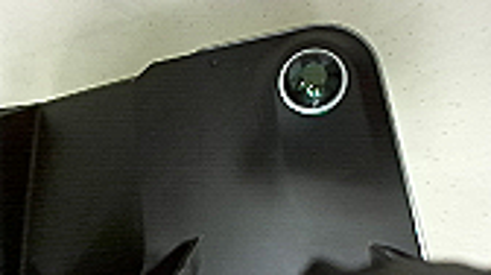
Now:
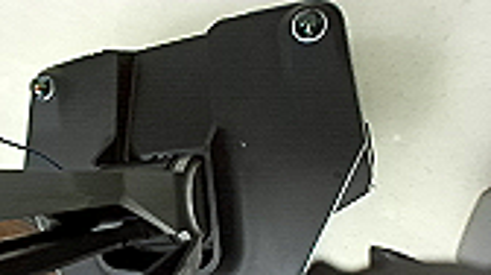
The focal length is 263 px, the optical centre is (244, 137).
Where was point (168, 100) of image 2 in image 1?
[83, 191]
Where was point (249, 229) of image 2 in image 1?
out of view
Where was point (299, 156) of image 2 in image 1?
out of view
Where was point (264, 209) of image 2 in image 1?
out of view
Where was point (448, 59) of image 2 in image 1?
out of view
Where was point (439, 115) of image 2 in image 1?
out of view
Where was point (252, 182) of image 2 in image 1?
out of view
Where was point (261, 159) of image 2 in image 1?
out of view
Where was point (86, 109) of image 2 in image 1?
out of view
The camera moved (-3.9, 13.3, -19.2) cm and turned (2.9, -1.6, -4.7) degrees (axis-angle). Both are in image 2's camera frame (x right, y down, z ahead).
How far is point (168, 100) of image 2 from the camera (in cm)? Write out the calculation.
In image 1: (83, 191)
Lens distortion: small
With the camera's turn undone = (83, 191) rotated by (-2.9, 1.6, 4.7) degrees = (87, 191)
Shift in y = 191 - 100 = 91 px
Pixels from centre = 191 - 137 = 54 px
Depth = (focal length * move down - pixels from centre * move ahead) / shift = (263 * 13.3 - 54 * (-19.2)) / 91 = (3497.9 - (-1036.8)) / 91 = 4534.7 / 91 = 49.8 cm
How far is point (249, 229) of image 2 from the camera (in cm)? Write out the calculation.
In image 1: out of view, so can't triangulate
Depth by eye ≈ 38.4 cm
